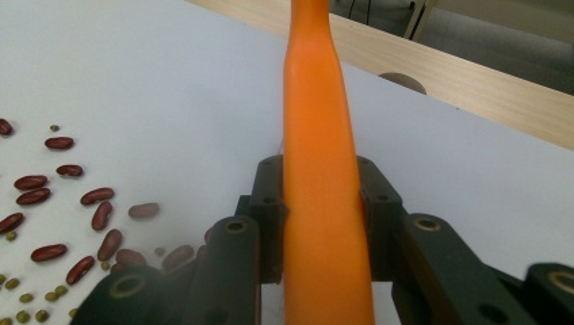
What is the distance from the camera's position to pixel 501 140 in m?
0.207

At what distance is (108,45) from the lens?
0.819 ft

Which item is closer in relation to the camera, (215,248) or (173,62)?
(215,248)

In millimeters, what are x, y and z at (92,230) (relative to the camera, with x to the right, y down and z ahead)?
(-105, 37, 158)

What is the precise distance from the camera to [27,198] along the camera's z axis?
6.42 inches

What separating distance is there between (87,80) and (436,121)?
0.265m

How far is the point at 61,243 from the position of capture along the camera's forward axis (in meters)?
0.153

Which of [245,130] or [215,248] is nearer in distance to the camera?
[215,248]

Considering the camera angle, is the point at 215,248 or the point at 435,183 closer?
the point at 215,248

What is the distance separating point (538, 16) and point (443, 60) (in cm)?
108.0

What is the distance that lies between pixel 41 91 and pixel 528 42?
1806 mm

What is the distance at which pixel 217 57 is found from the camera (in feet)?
0.806

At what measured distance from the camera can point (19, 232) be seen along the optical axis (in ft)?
0.510

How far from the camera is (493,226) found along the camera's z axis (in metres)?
0.169

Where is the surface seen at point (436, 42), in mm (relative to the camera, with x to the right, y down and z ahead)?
(765, -608, 1491)

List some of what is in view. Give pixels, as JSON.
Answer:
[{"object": "brush handle", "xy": [318, 197]}]

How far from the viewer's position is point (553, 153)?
0.661ft

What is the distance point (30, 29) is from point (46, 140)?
14.6 cm
